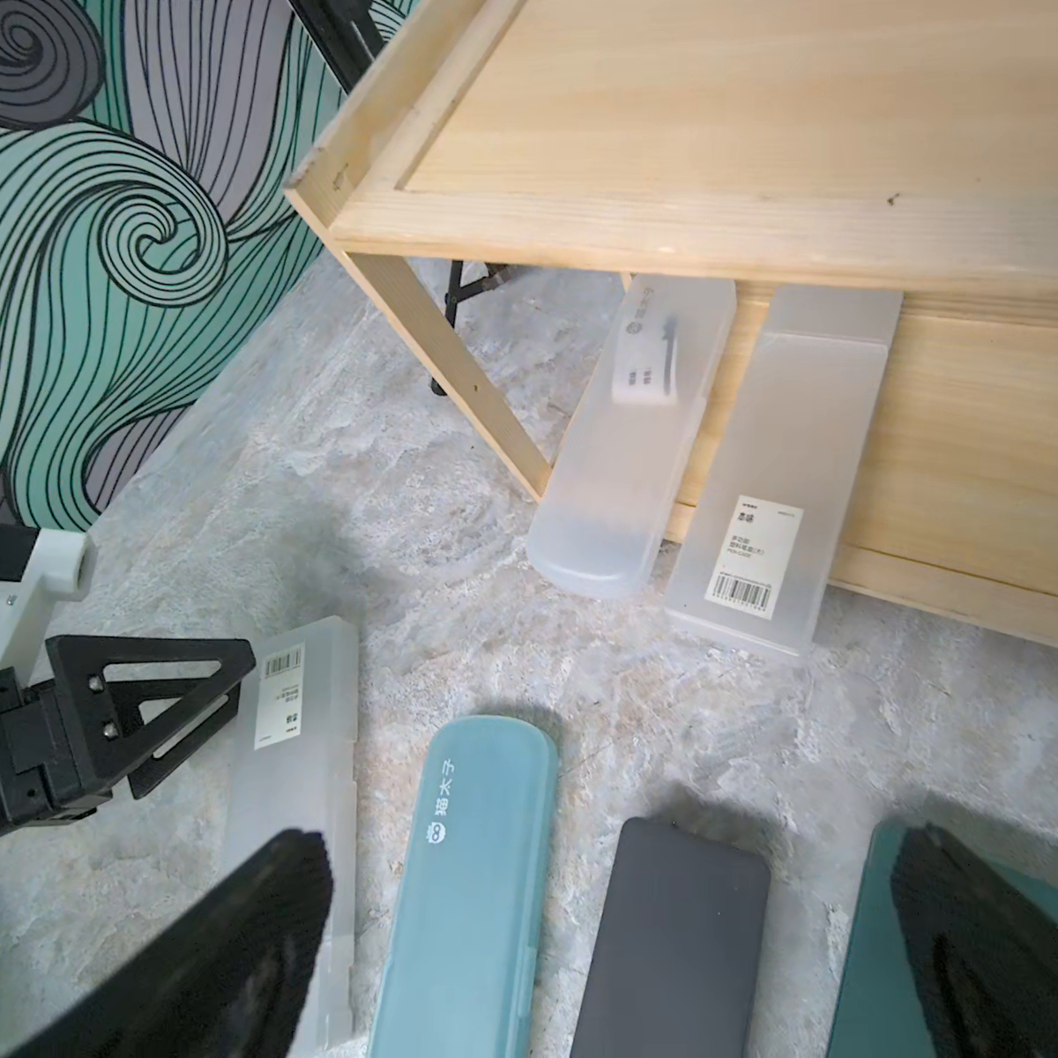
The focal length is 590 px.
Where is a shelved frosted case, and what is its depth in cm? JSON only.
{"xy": [747, 585], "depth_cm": 27.7}
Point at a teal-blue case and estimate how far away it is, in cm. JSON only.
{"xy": [471, 901], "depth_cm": 28.8}
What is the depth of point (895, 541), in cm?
29.8
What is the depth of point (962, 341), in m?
0.328
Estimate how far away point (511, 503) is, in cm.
39.3
